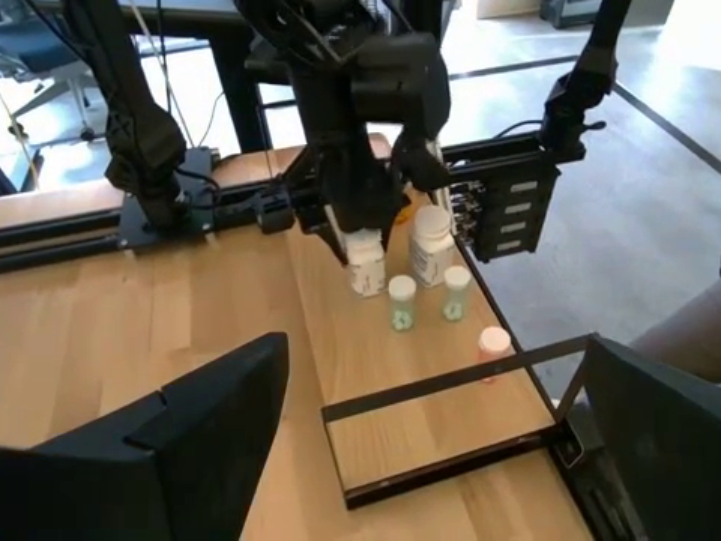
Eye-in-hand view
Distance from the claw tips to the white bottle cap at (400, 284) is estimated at 363 mm.
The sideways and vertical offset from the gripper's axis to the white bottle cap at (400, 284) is 5 mm to the left and 114 mm down.
